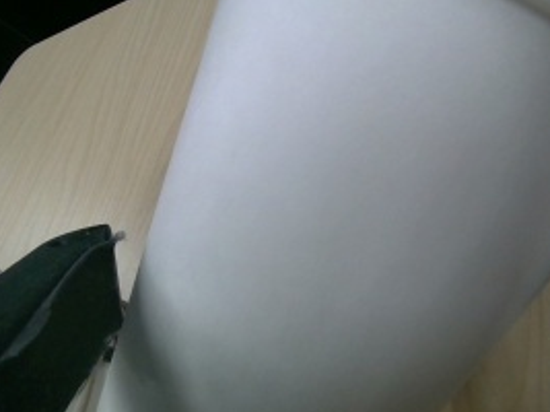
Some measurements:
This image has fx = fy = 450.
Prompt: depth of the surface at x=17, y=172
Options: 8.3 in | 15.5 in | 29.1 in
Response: 15.5 in

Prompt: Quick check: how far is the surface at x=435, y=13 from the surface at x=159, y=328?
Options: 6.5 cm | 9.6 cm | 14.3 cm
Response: 6.5 cm

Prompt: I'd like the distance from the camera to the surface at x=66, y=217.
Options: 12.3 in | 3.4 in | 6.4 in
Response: 12.3 in

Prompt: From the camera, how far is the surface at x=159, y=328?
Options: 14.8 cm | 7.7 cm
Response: 7.7 cm

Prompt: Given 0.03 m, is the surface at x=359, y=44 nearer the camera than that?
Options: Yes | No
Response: No

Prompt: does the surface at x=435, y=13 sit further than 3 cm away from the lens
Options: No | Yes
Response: Yes

